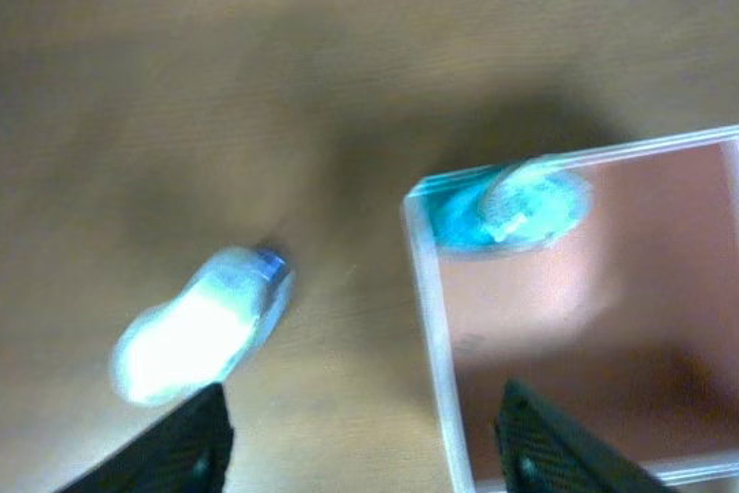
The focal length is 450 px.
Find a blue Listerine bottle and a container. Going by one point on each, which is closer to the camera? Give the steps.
Blue Listerine bottle: pixel (192, 336), depth ≈ 20.6 cm
Container: pixel (632, 317), depth ≈ 34.0 cm
Depths: 20.6 < 34.0
Closer to the camera: blue Listerine bottle
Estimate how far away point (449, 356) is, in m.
0.349
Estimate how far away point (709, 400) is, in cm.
31.1
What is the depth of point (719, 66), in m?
0.333
